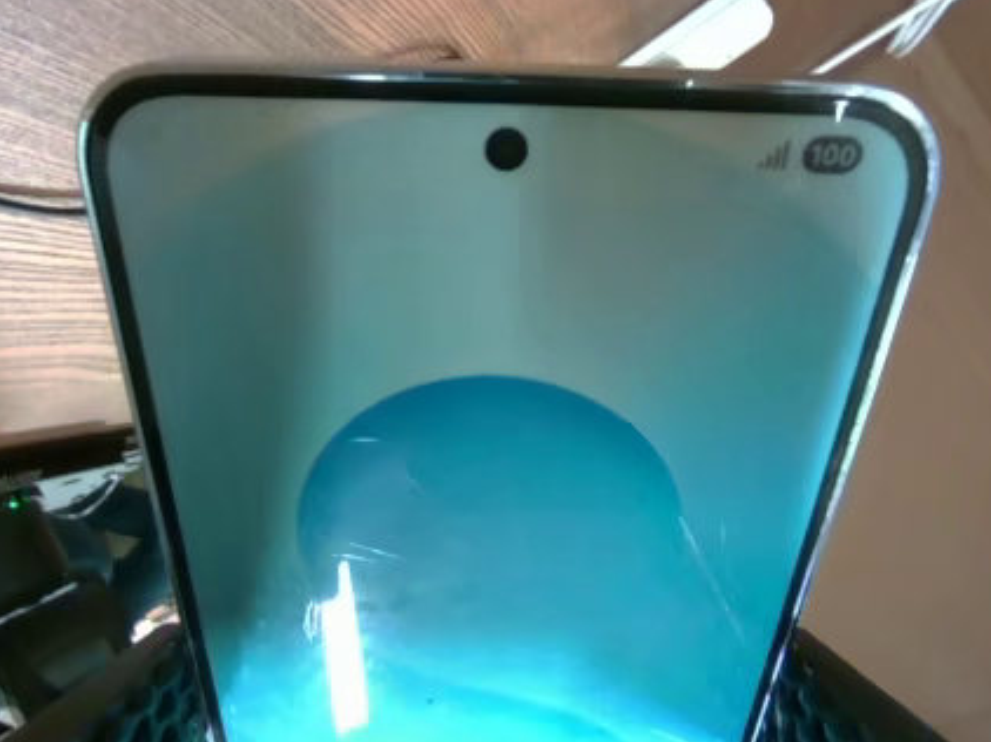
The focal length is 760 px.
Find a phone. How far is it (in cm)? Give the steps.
Pixel: (506, 297)
Edge pixels: (142, 441), (853, 441)
Span in the image = 853 - 142 = 711 px
Real span ≈ 7.6 cm
Depth = focal length × real span / span in the image = 760 × 7.6 / 711 = 8.1 cm
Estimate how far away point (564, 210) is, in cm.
7.0
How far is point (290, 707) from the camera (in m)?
0.098
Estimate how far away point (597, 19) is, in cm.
38.2
